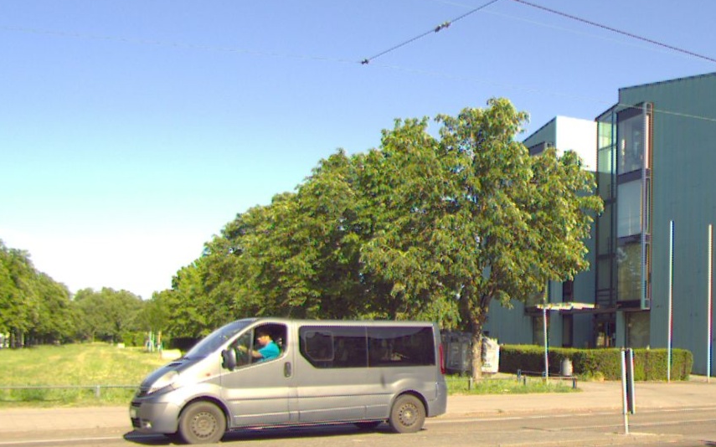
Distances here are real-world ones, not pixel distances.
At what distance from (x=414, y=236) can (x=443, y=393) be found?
45.1 ft

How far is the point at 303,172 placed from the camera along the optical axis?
147 ft

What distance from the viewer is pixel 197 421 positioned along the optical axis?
13.1 metres

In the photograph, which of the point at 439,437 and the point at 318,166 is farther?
the point at 318,166

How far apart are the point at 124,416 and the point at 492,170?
44.3ft

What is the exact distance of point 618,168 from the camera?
1687 inches

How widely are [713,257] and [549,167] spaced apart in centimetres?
1344

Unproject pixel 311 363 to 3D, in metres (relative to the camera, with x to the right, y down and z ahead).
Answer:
(-0.75, 2.18, 13.45)

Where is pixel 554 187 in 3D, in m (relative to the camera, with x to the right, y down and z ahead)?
(5.84, -1.06, 24.19)

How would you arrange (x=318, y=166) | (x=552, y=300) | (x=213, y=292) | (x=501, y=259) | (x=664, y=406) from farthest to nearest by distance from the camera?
(x=213, y=292) → (x=552, y=300) → (x=318, y=166) → (x=501, y=259) → (x=664, y=406)

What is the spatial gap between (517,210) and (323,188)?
57.5 feet

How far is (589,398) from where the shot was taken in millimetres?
20819

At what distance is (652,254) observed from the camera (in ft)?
132

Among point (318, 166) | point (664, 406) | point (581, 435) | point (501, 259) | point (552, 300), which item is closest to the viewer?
point (581, 435)

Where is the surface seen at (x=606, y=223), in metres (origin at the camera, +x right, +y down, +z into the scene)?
(15.62, -0.15, 50.77)

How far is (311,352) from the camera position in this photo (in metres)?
13.8

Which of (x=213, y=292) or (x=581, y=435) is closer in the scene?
(x=581, y=435)

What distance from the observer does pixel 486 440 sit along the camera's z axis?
10.8 m

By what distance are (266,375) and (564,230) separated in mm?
14350

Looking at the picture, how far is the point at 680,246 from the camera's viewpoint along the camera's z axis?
126 feet

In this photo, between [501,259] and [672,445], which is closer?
[672,445]

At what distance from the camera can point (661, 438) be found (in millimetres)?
11410

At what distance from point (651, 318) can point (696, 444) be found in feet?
102
